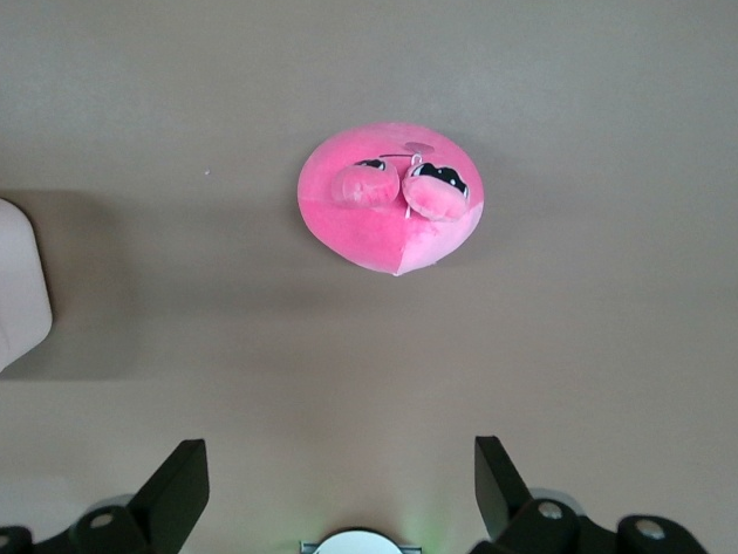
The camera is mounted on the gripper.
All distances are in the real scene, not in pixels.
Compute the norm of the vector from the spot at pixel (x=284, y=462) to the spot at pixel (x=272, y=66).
527mm

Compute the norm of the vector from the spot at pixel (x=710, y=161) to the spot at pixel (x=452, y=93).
307mm

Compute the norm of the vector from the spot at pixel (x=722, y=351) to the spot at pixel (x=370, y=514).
536mm

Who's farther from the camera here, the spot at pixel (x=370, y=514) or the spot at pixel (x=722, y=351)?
The spot at pixel (x=370, y=514)

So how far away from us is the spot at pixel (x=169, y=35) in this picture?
497mm

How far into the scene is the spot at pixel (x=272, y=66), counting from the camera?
502mm

